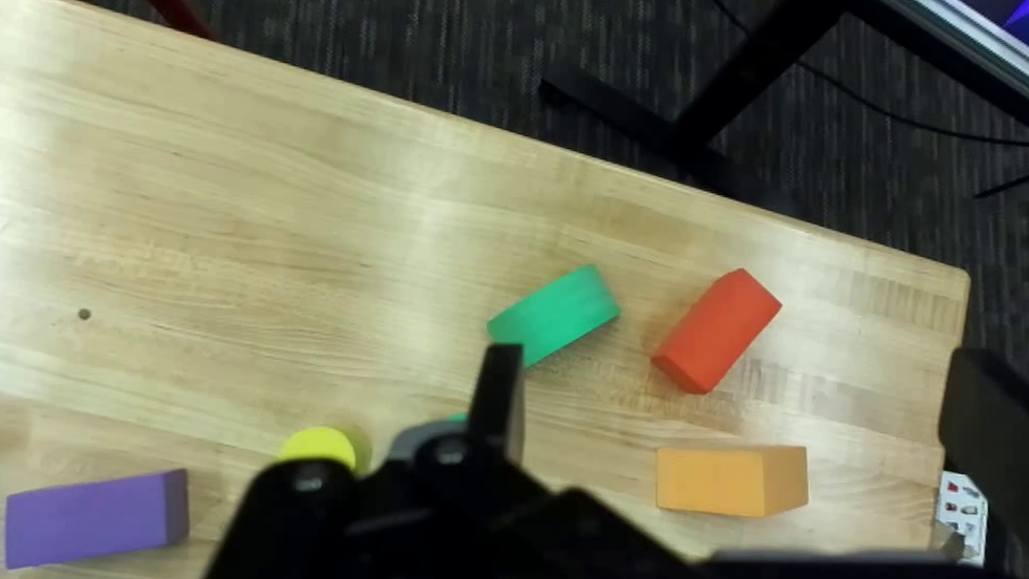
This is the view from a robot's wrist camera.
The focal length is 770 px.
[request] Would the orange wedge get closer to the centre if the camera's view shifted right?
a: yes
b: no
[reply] a
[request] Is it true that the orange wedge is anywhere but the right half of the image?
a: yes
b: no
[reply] b
